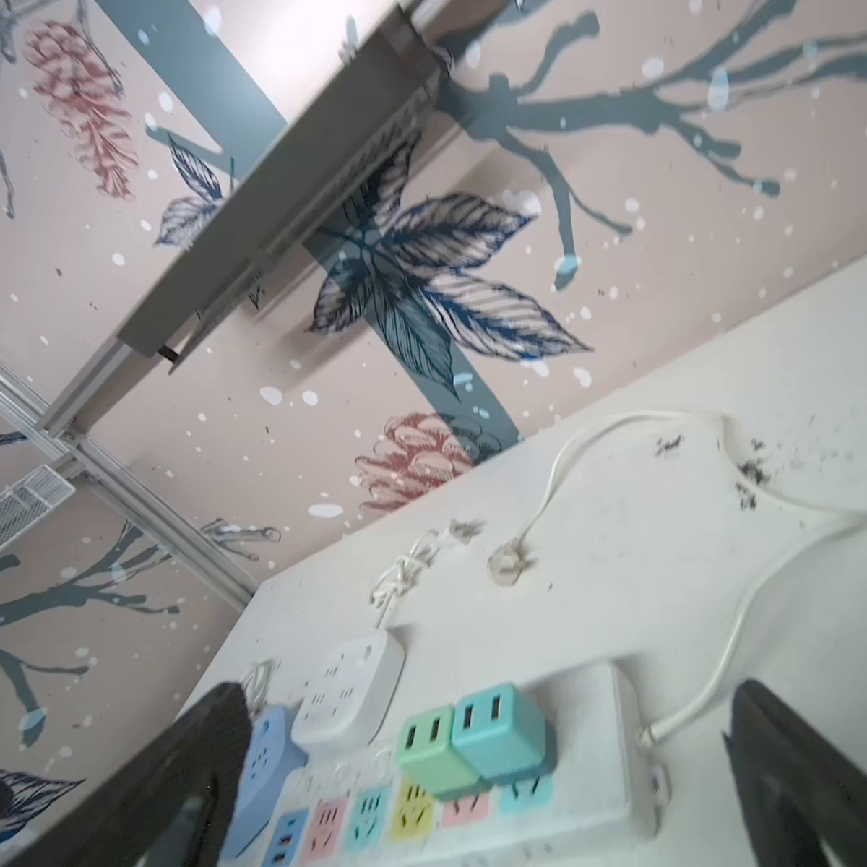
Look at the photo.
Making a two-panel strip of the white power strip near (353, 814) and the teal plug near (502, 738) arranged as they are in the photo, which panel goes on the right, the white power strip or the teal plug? The teal plug.
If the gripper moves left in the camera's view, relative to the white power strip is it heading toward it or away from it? Toward it.
